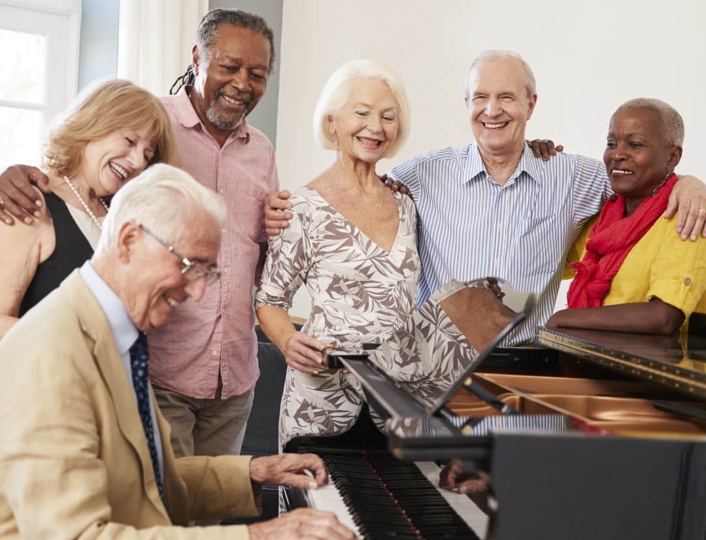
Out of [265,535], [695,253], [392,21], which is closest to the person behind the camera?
[265,535]

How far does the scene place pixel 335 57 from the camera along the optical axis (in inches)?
203

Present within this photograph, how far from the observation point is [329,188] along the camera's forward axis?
93.0 inches

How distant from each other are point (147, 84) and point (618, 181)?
308cm

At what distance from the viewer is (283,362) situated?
4.04m

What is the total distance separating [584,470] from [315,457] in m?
0.74

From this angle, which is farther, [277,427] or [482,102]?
[277,427]

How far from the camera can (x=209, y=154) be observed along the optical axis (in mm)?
2596

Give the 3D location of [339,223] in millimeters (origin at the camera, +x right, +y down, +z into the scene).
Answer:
(-37, -128, 2277)

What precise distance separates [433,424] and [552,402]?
50cm

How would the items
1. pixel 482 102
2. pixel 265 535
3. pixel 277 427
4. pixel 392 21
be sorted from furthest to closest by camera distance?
pixel 392 21 → pixel 277 427 → pixel 482 102 → pixel 265 535

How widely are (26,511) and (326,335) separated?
40.4 inches

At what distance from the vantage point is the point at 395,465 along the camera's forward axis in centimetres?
191

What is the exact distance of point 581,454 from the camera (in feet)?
4.08

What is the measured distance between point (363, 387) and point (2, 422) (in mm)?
752

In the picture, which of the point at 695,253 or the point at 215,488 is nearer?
the point at 215,488

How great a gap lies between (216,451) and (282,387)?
135 centimetres

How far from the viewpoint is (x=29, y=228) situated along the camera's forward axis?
199 centimetres

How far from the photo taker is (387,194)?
245cm

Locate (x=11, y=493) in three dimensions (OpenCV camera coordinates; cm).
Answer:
(-56, 36, 133)

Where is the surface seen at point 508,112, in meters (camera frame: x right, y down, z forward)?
(0.48, -0.49, 2.54)

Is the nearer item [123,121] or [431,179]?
[123,121]

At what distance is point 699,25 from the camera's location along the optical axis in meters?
3.15
